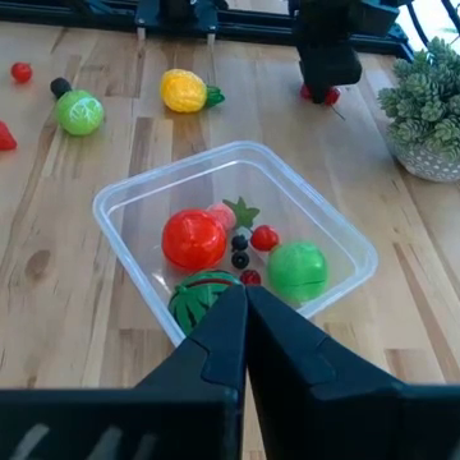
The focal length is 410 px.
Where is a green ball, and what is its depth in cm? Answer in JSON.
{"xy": [297, 267], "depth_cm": 30.3}
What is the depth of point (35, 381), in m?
0.293
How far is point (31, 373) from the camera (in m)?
0.296
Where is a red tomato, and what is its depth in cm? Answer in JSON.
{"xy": [196, 239], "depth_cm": 32.8}
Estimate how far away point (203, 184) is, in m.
0.441
